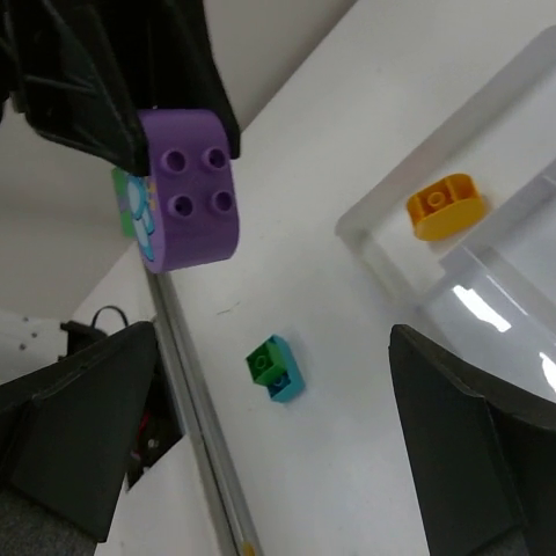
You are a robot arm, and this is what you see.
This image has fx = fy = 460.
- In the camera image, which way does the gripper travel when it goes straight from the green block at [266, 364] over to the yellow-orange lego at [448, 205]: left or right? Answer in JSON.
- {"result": "right"}
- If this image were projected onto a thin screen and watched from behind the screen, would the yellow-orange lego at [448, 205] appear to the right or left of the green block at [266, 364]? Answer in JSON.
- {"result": "left"}
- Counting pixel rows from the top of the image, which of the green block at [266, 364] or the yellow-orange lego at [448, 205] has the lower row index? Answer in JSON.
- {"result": "the yellow-orange lego"}
